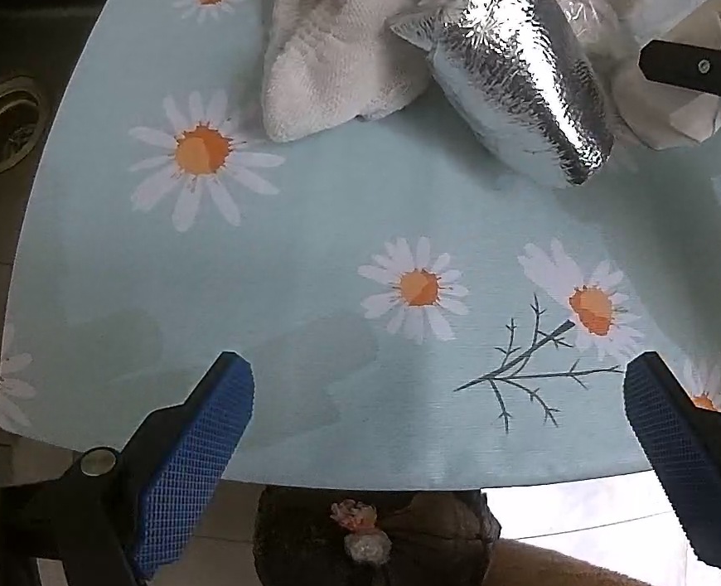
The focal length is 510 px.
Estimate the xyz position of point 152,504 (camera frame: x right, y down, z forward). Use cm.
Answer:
(-3.6, 3.6, 7.6)

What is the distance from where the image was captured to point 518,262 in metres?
0.20

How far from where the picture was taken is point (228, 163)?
19.6 centimetres

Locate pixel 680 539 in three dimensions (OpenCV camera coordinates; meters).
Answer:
(0.764, 0.661, 1.001)

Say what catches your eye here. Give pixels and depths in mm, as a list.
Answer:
- silver foil pouch (514, 75): 157 mm
- pale blue daisy-print cloth (307, 297): 188 mm

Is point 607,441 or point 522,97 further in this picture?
point 607,441

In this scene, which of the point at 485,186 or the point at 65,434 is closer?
the point at 65,434

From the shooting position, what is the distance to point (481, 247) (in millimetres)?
199

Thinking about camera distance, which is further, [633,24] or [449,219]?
[633,24]

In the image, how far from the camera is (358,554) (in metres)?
0.57

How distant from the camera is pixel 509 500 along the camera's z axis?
101.5cm

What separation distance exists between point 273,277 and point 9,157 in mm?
381

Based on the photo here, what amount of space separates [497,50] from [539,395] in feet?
0.42

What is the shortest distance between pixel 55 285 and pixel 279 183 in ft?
0.33

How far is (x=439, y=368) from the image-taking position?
0.19m

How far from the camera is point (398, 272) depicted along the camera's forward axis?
0.19m

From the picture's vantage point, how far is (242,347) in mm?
180

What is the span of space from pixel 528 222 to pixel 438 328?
2.39 inches
